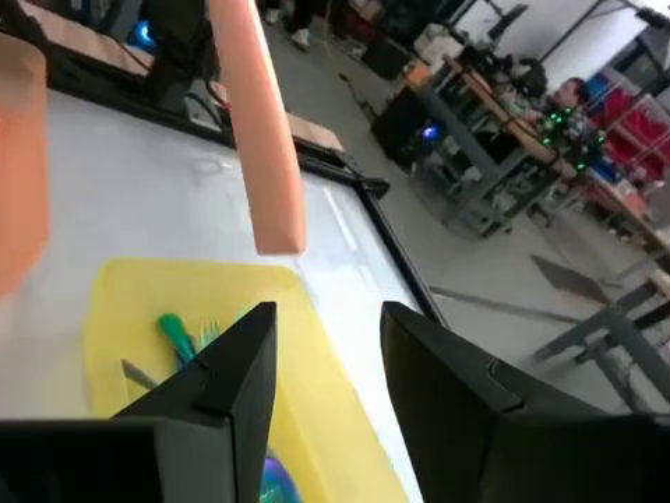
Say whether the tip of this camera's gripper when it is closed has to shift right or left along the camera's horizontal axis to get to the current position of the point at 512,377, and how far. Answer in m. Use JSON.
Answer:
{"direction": "right", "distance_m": 0.026}

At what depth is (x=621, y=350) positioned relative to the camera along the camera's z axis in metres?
2.96

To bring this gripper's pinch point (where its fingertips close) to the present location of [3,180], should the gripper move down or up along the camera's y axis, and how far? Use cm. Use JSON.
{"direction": "up", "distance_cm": 7.8}

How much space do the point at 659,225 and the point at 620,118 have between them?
1238 mm

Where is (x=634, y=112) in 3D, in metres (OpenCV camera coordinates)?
(3.215, -1.498, 5.120)

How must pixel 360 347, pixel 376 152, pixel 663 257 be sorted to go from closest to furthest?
pixel 360 347 < pixel 376 152 < pixel 663 257

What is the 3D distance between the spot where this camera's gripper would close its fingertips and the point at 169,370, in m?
0.28

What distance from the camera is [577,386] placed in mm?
3001

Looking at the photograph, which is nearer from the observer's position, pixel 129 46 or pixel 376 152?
pixel 129 46

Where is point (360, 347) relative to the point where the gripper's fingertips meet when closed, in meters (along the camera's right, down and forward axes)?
(0.027, 0.091, 0.415)

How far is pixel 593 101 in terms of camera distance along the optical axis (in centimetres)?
493.5

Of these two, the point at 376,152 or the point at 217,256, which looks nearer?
the point at 217,256

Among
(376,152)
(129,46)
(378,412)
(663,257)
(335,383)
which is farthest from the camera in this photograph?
(663,257)

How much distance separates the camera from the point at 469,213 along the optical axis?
376.8cm

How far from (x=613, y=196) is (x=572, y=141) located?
2312mm

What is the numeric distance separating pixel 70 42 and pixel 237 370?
656 mm

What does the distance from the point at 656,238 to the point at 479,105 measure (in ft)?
9.60

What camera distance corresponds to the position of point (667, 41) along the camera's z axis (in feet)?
14.80

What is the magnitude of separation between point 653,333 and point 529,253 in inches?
63.73

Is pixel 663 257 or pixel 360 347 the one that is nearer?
pixel 360 347

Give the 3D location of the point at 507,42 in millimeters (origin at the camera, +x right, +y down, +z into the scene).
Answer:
(1669, -2032, 4539)

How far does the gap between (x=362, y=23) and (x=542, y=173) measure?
261.4cm

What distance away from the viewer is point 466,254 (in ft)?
11.23

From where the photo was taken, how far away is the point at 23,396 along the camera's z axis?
271 mm

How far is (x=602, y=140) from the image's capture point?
3665 mm

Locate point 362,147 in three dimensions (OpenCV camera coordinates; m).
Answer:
(0.206, -0.814, 3.589)

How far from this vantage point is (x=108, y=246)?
39.1 cm
